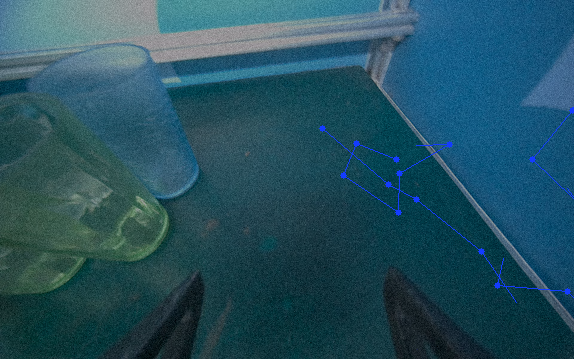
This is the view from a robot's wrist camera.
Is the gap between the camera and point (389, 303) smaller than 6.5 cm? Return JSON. {"result": false}
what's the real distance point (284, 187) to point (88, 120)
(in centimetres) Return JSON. {"result_cm": 18.7}
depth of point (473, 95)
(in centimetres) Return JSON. {"result_cm": 27.2}
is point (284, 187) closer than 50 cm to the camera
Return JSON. {"result": true}
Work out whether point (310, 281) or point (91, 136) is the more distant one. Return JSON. {"result": "point (310, 281)"}
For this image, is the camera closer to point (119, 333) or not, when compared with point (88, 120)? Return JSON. {"result": false}
